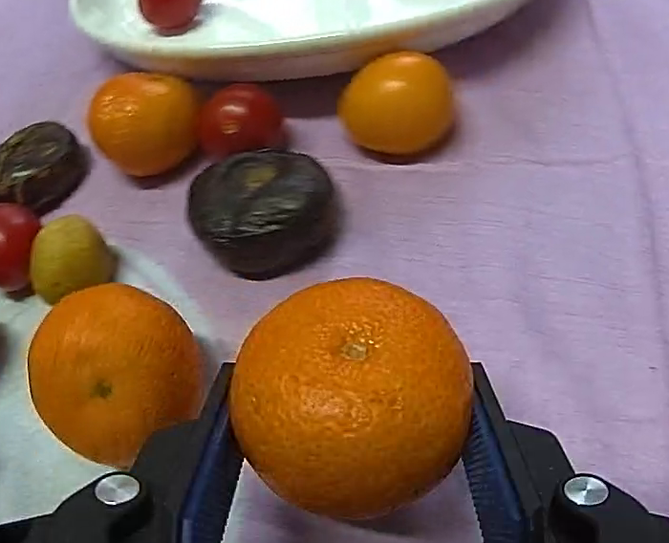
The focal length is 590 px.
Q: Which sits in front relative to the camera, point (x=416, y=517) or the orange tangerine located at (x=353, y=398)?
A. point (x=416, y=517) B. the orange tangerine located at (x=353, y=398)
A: B.
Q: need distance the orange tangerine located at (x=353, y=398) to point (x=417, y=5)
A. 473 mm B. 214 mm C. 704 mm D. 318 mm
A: B.
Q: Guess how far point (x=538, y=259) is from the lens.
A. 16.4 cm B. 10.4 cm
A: A.
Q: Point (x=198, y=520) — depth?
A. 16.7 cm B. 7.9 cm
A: B.
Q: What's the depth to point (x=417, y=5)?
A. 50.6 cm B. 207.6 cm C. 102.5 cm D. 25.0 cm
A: D.
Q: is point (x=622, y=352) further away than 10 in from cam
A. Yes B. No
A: B.
